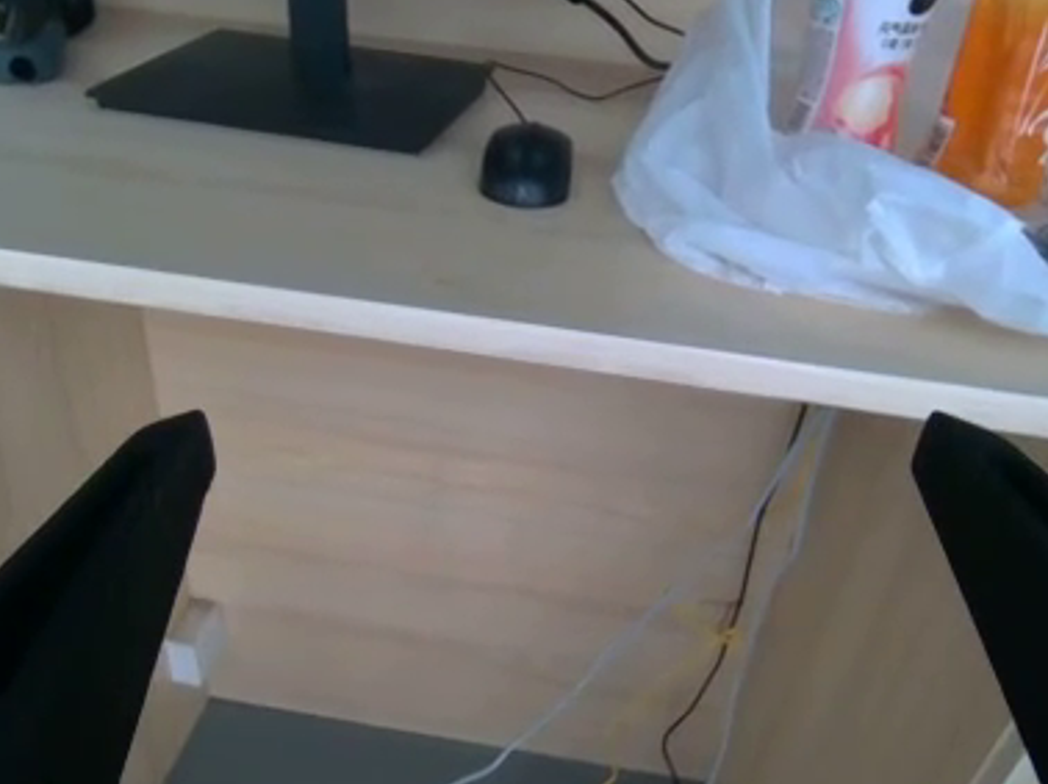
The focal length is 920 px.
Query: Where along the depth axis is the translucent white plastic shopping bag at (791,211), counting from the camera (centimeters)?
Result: 42.7 centimeters
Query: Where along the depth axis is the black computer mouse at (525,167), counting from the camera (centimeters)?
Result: 51.2 centimeters
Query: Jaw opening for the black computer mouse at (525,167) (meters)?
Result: 0.051 meters
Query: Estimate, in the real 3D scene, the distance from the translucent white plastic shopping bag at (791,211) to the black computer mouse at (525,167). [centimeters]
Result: 15.8 centimeters
